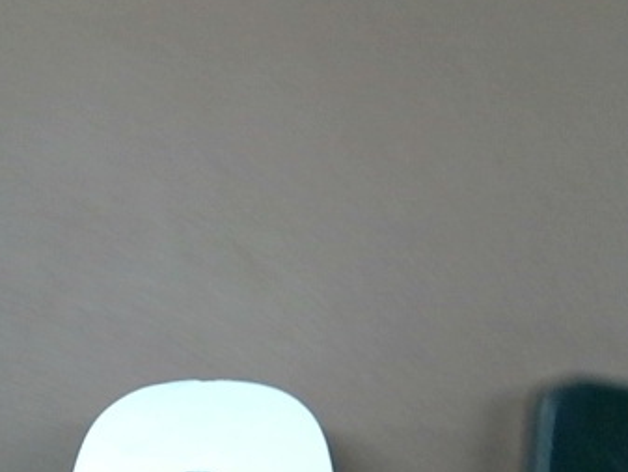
**So is the spot at pixel <444, 97> further from the camera than 30cm, would you say?**
No.

**What distance is there between the spot at pixel <293, 306> and the spot at pixel <558, 170>?**
8.3cm.

**From where this photo was taken, how far away is the spot at pixel <293, 306>?**
19.8cm.

**Can you estimate how far the spot at pixel <597, 344> is from the spot at pixel <444, 97>?**
8.0cm.

**What depth would a depth sensor at the camera report for the spot at pixel <597, 344>?**
19.6cm.

**what depth is the spot at pixel <146, 4> at**
22.5cm.

**How far is the spot at pixel <582, 374> from where the picture was taken?**
19.4cm.

**How far from the camera would you say the spot at pixel <259, 116> is?**
21.4cm.

